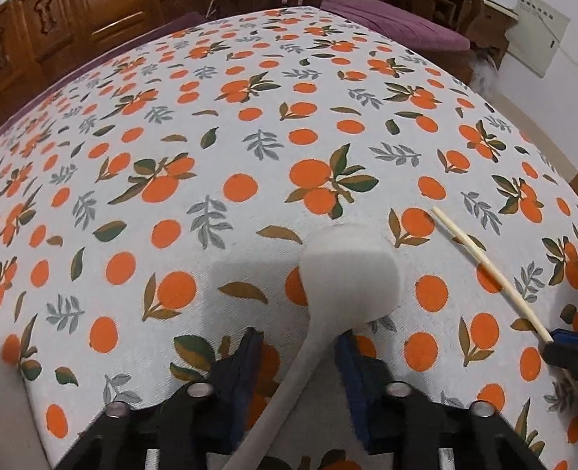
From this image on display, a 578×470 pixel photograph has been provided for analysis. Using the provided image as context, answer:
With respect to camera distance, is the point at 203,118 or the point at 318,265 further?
the point at 203,118

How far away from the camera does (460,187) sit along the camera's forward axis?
0.177m

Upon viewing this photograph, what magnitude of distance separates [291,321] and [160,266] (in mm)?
78

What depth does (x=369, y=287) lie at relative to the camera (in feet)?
0.427

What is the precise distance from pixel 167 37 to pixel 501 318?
1.844 ft

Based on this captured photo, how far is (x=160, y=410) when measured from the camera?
6.6 centimetres

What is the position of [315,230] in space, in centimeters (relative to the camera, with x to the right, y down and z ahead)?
(1.5, -0.2, 15.7)

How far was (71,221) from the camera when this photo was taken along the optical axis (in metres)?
0.168

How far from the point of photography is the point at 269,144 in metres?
0.195

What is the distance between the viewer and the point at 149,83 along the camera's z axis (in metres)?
0.266

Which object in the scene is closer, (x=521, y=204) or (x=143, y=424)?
(x=143, y=424)

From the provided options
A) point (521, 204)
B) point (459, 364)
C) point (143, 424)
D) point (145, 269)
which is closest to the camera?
point (143, 424)

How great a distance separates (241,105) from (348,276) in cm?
17.6

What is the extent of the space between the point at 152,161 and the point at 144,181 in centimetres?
2.0

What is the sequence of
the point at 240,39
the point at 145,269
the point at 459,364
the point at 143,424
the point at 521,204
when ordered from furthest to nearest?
the point at 240,39 → the point at 521,204 → the point at 145,269 → the point at 459,364 → the point at 143,424

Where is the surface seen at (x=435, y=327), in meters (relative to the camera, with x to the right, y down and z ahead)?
(0.075, 0.046, 0.127)

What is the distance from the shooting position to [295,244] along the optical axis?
0.153 meters

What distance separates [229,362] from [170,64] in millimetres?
355

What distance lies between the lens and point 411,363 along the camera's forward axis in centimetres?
11.8

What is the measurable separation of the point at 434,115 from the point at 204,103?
0.683ft

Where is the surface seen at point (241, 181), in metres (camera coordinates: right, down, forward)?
(-0.030, -0.034, 0.177)

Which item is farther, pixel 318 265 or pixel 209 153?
pixel 209 153

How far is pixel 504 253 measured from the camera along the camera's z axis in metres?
0.149
